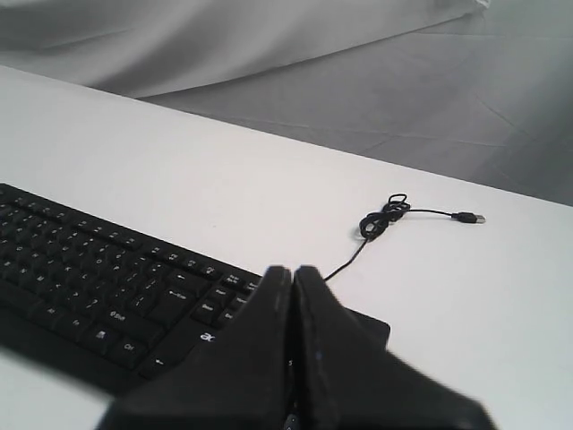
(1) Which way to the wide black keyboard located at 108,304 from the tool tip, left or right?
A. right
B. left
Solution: B. left
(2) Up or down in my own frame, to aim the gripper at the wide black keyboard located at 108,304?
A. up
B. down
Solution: B. down
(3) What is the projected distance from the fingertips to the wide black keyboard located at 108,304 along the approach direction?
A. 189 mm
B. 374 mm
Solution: A. 189 mm
